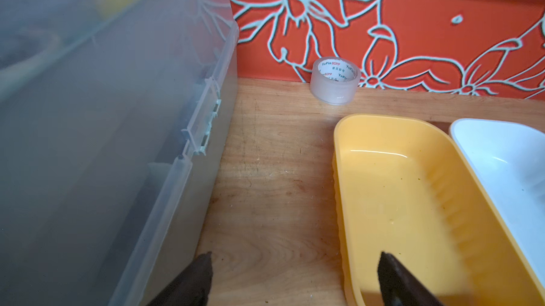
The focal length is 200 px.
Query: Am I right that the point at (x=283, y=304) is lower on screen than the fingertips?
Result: Yes.
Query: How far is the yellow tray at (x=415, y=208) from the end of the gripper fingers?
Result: 24.3 cm away.
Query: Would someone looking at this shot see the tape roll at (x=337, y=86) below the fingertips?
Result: No.
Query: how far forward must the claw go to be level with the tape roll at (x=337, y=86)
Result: 32.7 cm from the fingertips.
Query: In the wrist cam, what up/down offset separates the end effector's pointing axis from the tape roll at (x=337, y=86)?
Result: 1.2 cm up in the wrist view.
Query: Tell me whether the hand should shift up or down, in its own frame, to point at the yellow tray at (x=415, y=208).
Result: Move down.
